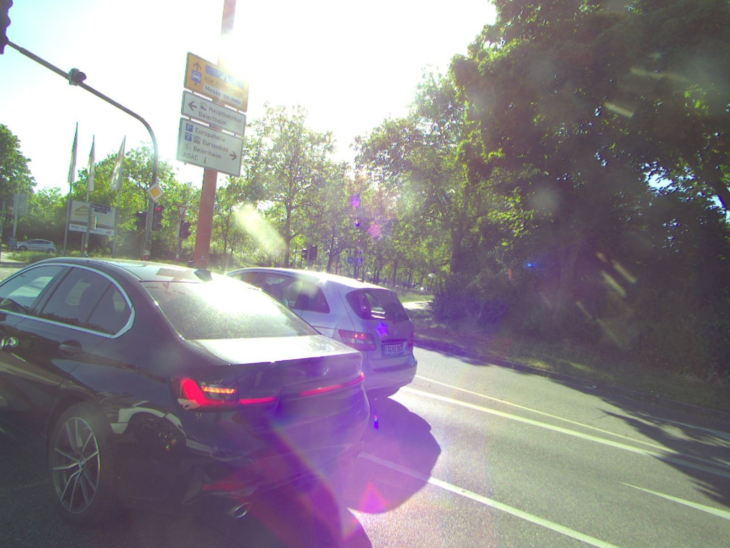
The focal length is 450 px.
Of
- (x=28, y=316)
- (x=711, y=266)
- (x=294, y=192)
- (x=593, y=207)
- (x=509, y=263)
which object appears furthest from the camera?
(x=294, y=192)

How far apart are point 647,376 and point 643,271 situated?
5.14 m

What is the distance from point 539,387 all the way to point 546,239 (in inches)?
216

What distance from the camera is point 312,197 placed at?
35.7 metres

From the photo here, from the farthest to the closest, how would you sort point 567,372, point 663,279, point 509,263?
point 509,263, point 663,279, point 567,372

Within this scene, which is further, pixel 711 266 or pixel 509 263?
pixel 509 263

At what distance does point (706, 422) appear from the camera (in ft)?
26.1

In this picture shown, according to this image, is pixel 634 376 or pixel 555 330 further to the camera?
pixel 555 330

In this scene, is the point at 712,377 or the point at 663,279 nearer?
the point at 712,377

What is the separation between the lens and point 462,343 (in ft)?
44.2

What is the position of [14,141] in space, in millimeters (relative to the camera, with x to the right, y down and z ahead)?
(-42415, -15386, 54488)

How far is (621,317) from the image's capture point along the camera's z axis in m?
12.9

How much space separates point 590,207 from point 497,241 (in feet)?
13.0

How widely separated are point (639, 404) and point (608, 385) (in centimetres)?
111

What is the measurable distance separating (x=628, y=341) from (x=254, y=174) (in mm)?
29115

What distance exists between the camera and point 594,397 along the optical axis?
888 centimetres

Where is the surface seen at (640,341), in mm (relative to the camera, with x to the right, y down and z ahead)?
(7338, 1740, 12003)

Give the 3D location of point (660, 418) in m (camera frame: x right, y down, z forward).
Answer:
(5.02, 2.37, 7.63)

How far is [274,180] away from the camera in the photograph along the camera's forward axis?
39810 mm

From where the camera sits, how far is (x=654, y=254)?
49.3 ft

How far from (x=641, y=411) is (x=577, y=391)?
135 centimetres

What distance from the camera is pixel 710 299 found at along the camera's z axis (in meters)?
12.0

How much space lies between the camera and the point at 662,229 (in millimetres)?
14920
